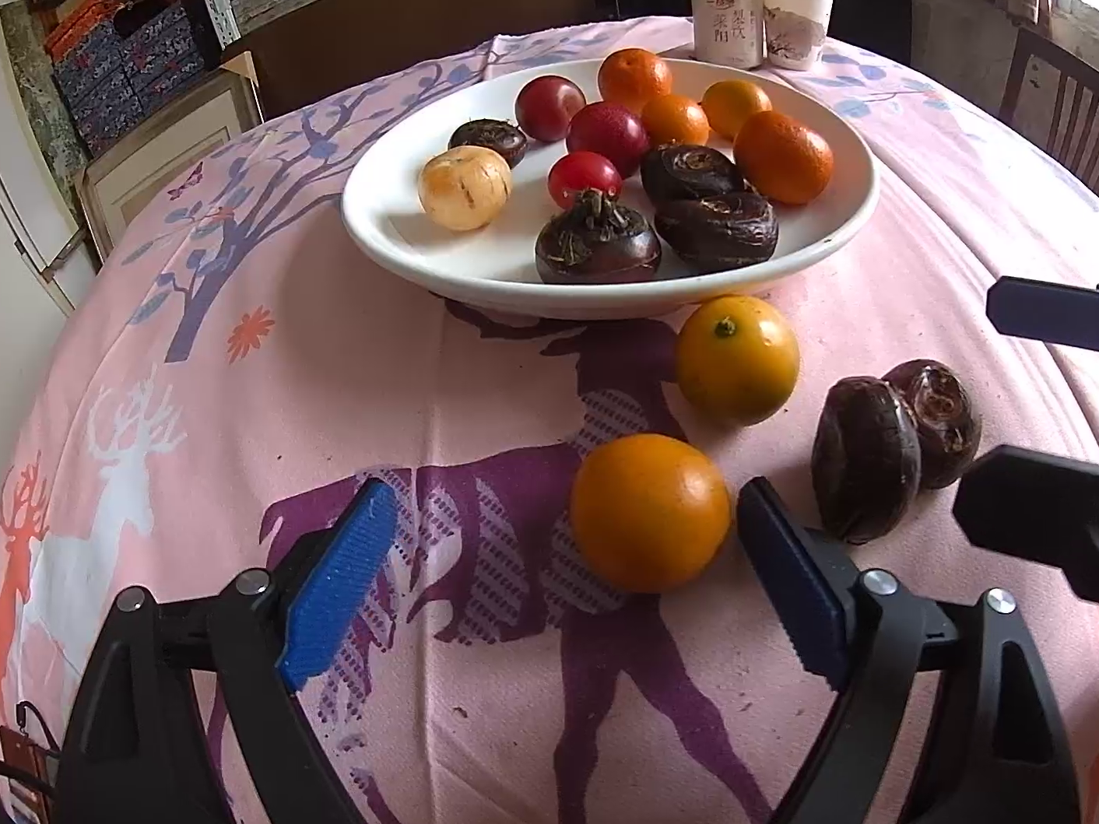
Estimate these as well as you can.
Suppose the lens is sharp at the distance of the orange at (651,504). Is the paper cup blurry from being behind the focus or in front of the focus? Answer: behind the focus
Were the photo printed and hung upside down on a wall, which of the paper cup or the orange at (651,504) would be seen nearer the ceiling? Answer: the orange
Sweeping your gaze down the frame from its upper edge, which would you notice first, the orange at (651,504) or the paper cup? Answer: the paper cup
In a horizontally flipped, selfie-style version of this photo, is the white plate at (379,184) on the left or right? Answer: right
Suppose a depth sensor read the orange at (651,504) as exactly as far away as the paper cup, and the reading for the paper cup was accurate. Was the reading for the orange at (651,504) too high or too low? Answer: too high
